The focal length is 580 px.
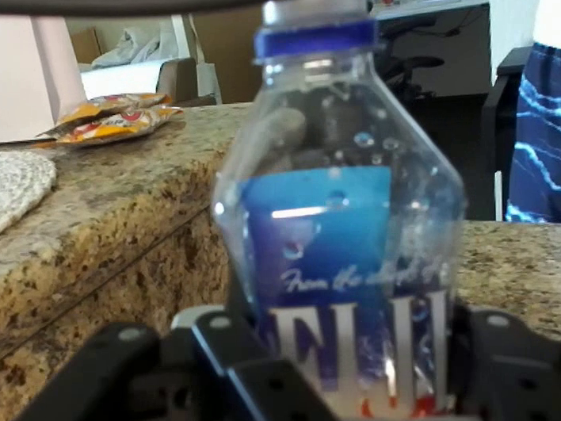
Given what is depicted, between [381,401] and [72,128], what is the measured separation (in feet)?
1.41

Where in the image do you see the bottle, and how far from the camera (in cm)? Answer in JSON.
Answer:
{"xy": [326, 216], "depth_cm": 13.0}

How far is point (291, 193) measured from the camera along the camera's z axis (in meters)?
0.13

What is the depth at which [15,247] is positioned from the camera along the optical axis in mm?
297

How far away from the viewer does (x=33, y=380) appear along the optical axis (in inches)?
11.16

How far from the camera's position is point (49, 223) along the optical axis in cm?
32.6

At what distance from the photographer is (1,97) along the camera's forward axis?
0.57 m

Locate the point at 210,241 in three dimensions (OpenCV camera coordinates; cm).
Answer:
(-5.1, 2.2, 41.5)

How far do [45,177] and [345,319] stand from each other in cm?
33.4

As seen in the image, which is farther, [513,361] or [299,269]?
[299,269]

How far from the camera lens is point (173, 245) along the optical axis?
37.2cm

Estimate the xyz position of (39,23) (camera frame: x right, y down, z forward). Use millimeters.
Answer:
(-232, -180, 548)

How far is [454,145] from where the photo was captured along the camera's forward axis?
321.7 cm

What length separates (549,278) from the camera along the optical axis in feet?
1.34

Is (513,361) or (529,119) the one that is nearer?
(513,361)

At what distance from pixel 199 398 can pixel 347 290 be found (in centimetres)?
4.1

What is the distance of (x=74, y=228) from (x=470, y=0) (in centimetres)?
358.2
